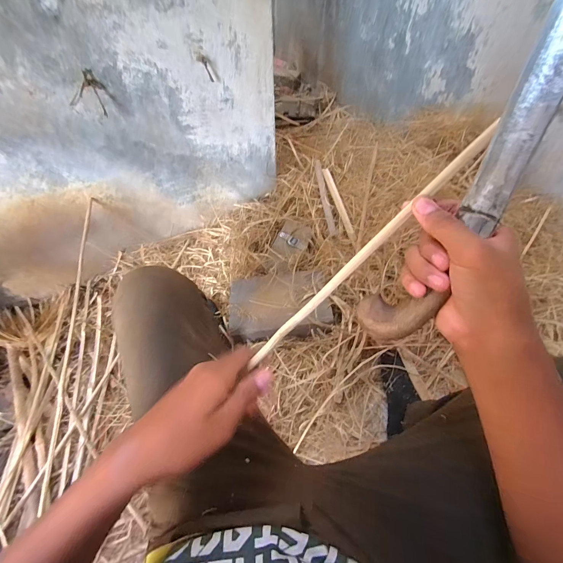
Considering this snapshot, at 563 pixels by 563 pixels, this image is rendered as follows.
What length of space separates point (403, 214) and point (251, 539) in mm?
340

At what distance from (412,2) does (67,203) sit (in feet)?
4.263

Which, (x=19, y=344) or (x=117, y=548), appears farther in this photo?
(x=19, y=344)

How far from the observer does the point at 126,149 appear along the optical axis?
72.7cm

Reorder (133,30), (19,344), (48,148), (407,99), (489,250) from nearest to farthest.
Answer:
1. (489,250)
2. (133,30)
3. (48,148)
4. (19,344)
5. (407,99)

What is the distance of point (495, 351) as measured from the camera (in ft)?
0.709

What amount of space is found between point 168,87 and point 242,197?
39.7cm

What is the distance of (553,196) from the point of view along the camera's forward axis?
0.841 meters

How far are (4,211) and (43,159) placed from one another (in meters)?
0.178

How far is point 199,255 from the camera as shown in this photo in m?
0.985

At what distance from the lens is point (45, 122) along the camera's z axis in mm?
610

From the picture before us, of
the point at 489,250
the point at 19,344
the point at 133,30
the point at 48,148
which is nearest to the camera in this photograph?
the point at 489,250

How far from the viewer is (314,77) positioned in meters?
1.659

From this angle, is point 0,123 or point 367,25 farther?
point 367,25

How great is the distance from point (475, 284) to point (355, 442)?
613 mm

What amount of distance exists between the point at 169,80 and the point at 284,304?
23.55 inches

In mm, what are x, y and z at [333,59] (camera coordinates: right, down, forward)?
(266, -1136, 1475)

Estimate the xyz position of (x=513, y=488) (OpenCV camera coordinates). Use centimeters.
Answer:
(19.0, 17.0, 23.6)

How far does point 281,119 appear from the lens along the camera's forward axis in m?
1.508

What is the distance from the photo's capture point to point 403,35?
107.8 centimetres

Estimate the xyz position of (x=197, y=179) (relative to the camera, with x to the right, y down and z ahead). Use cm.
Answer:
(-25.9, -31.4, 89.1)

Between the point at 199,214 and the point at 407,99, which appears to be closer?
the point at 199,214

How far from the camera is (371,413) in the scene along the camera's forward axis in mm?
737
